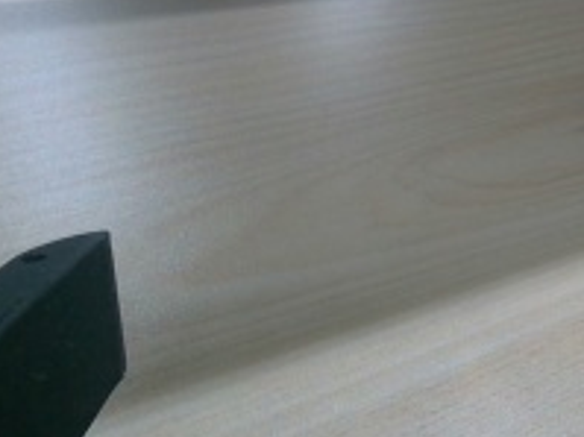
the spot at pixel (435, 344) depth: 22.2 centimetres
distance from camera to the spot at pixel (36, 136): 30.7 centimetres
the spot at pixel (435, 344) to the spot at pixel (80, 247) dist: 16.0 centimetres
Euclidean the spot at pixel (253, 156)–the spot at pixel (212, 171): 2.1 centimetres
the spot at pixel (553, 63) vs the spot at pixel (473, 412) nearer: the spot at pixel (473, 412)
